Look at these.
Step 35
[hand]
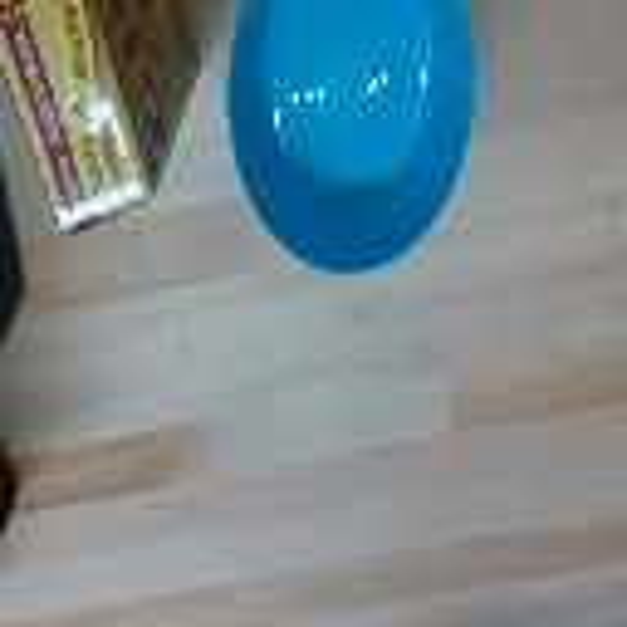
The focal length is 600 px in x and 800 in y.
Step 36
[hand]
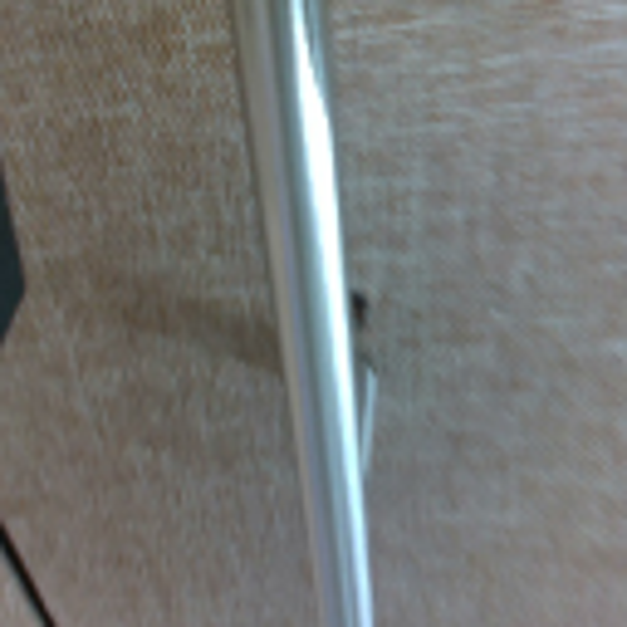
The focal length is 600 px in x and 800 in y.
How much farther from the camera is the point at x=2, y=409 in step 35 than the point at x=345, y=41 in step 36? 32.2 cm.
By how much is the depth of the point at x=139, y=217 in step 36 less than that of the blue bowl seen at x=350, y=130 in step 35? 24.0 cm.
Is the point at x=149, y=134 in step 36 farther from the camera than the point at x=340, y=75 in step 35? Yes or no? No.
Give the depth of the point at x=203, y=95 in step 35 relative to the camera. 34.8 cm.
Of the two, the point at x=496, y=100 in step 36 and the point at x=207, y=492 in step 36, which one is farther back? The point at x=207, y=492 in step 36.
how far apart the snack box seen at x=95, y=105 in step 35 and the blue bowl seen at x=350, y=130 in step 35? 17.4 cm.
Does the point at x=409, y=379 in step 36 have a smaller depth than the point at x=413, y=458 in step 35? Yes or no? Yes.
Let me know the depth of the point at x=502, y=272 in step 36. 11.9 cm.
